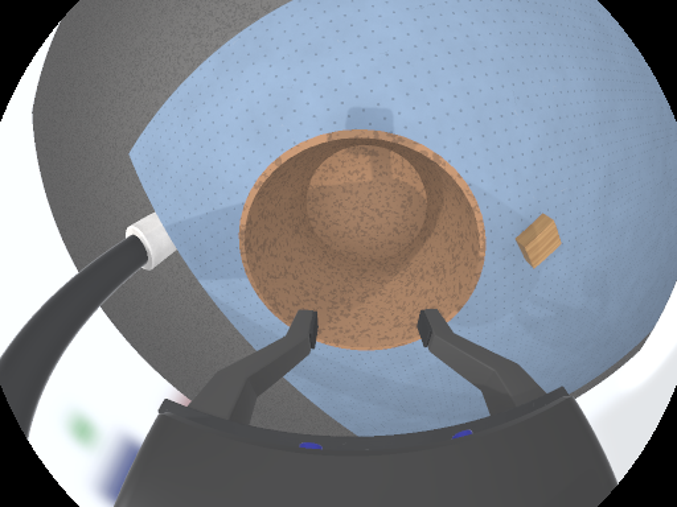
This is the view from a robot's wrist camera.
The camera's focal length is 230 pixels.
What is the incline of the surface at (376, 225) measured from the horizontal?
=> 0°.
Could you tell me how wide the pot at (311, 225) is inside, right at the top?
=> 5.3 inches.
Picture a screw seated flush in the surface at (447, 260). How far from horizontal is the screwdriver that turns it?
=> 2°.
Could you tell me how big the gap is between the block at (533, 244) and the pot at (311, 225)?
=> 4.6 inches.
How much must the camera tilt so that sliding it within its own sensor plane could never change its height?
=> 30°.
